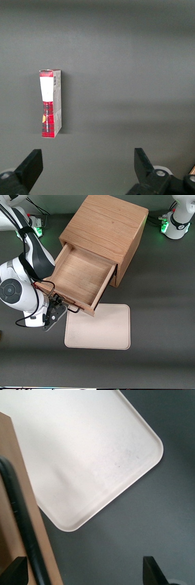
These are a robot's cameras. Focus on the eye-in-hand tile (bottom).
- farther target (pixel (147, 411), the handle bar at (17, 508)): pixel (147, 411)
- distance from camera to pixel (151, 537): 40.2 cm
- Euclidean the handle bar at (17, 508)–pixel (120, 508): 27.1 cm
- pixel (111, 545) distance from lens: 41.3 cm
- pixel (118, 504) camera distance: 40.1 cm
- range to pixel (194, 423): 36.8 cm
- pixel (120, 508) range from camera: 40.2 cm
